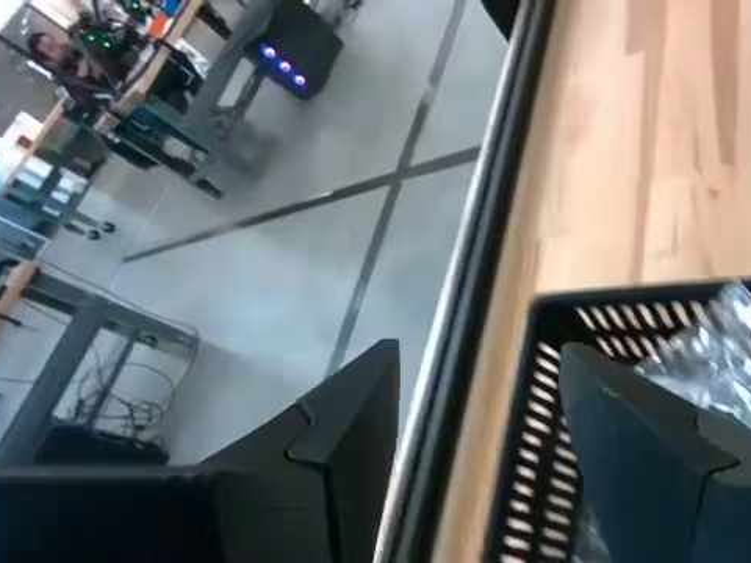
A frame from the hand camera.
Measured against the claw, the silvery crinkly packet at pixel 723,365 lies right.
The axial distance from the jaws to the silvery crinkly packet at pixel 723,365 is 0.057 m.
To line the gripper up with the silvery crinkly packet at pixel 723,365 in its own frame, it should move 0.088 m right and 0.029 m down.
